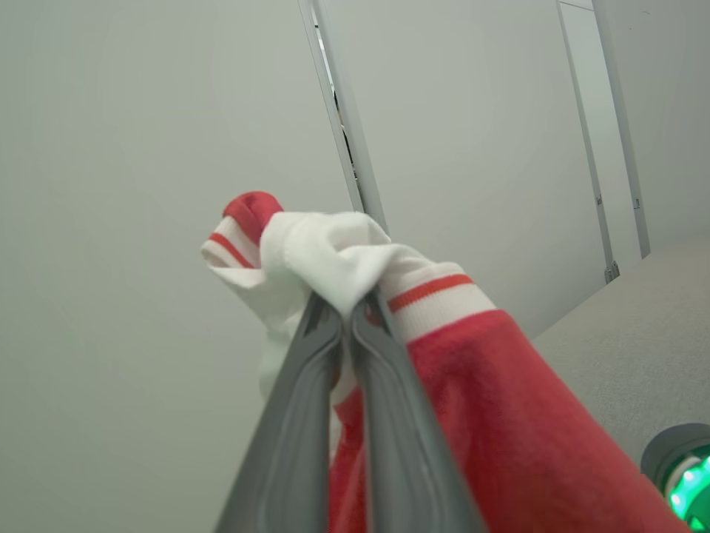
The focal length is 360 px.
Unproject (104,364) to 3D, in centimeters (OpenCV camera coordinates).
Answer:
(-37.7, 14.8, 54.2)

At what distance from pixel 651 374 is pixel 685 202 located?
2.850 feet

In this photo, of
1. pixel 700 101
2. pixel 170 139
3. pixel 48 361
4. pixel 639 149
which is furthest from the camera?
pixel 639 149

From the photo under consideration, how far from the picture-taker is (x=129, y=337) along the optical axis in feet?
1.838

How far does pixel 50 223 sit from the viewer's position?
50.3 centimetres

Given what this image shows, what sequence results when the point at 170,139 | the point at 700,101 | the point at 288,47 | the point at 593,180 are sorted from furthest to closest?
1. the point at 593,180
2. the point at 700,101
3. the point at 288,47
4. the point at 170,139

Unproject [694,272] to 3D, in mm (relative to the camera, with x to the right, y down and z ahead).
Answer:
(723, 14, 747)

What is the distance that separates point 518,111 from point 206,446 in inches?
47.35

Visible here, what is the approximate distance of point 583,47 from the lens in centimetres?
112.1

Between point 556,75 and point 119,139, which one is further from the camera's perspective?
point 556,75

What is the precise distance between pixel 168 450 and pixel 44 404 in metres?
0.193

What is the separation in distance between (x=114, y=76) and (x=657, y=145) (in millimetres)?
1373

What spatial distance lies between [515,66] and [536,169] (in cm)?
32.9

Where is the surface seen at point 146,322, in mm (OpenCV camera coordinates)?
(-329, 88, 573)

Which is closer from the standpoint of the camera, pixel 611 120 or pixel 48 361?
pixel 48 361

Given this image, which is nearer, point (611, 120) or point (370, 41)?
point (370, 41)

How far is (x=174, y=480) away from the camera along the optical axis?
1.955 feet

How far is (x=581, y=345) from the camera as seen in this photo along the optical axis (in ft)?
2.027

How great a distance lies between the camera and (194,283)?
611 mm

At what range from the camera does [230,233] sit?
12.9 cm

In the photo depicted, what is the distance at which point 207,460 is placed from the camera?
625 mm

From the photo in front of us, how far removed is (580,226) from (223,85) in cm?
128.2

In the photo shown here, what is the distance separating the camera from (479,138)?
1007 mm
